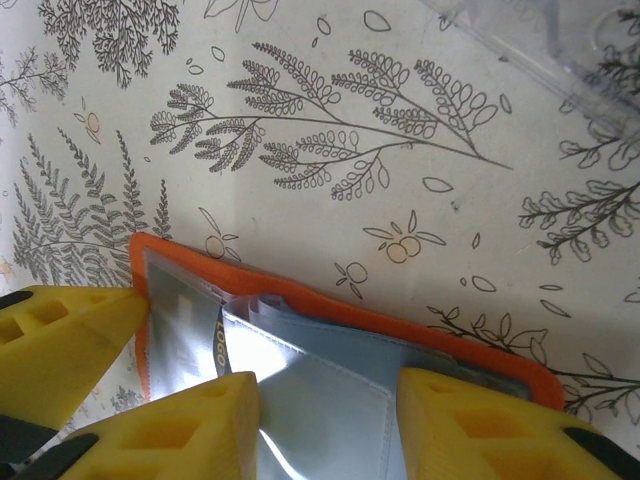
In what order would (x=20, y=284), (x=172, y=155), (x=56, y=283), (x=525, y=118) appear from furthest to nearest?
(x=20, y=284), (x=56, y=283), (x=172, y=155), (x=525, y=118)

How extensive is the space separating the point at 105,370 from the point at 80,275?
0.057 meters

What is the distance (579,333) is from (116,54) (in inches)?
6.15

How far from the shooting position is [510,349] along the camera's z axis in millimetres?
85

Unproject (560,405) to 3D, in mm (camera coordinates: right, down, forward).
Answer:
(50, 35, 81)

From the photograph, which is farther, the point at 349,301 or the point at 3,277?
the point at 3,277

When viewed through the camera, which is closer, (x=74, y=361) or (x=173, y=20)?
(x=173, y=20)

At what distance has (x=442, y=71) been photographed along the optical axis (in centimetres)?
7.8

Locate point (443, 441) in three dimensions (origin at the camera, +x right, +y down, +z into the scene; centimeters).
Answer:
(1.9, 3.2, 6.2)

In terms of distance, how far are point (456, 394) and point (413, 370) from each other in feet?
0.041

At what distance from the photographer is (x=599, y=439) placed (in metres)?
0.060

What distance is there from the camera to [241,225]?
0.119 m

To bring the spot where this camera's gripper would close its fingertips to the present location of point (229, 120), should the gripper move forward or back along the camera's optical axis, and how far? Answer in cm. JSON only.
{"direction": "forward", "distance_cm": 1.8}

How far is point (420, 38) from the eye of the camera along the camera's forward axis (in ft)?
0.258

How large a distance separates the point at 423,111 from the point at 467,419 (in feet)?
0.200

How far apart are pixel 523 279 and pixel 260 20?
87 mm

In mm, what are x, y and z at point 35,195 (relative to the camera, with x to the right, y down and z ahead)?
(-142, -22, 191)

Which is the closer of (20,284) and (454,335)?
(454,335)

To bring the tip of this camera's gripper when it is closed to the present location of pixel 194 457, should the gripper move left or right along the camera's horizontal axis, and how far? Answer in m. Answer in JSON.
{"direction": "left", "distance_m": 0.020}

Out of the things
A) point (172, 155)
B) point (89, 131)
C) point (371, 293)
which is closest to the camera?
point (371, 293)

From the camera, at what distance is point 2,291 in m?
0.253

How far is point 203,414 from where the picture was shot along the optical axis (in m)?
0.070

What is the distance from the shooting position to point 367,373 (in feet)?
0.308

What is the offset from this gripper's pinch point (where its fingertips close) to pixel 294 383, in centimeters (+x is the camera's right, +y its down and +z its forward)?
(-0.9, 0.2, 1.0)

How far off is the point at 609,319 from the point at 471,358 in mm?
28

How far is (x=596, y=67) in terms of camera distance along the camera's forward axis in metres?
0.065

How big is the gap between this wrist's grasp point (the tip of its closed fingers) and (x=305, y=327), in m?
0.017
